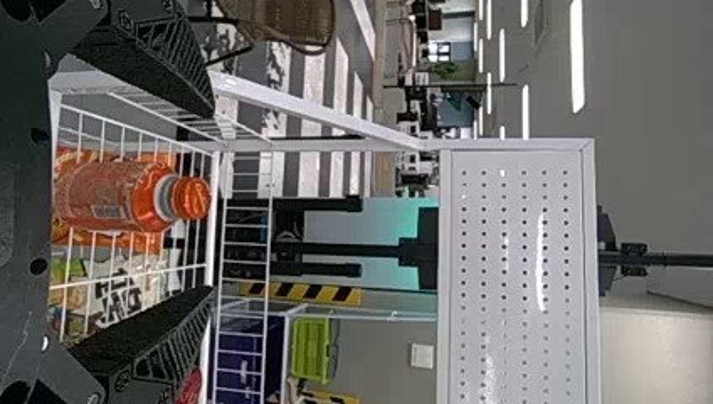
**The surface at 315,115 or the surface at 325,229: which one is farther away from the camera?**
The surface at 325,229.

**What's the range from the camera to the orange bottle at 113,196?**
Around 0.32 m.

**When you look at this picture and think about how far things are from the camera, which would you say is nearer, the surface at 337,209 or the surface at 665,103?**
The surface at 337,209.

**Estimate the real-world distance between the orange bottle at 113,196 and the surface at 337,209.**
Around 1.43 m.

